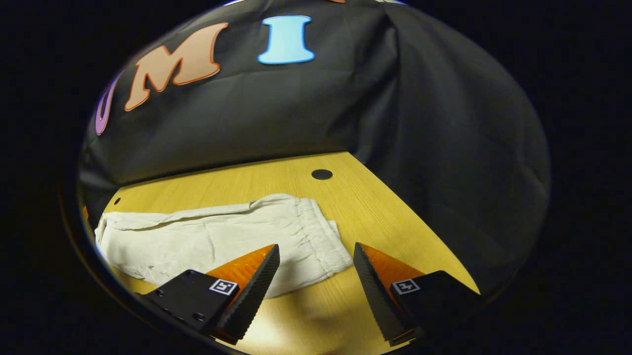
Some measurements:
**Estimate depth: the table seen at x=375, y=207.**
about 0.301 m

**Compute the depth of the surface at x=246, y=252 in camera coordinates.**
about 0.187 m

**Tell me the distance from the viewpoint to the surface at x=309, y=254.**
about 0.187 m

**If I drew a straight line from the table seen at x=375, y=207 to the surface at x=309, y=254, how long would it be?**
about 0.178 m

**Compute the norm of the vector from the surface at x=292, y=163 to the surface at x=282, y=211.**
about 0.259 m

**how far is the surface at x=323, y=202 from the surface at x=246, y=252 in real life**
about 0.183 m

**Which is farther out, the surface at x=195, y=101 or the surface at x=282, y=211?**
the surface at x=195, y=101

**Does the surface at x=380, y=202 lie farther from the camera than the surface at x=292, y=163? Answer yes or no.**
no

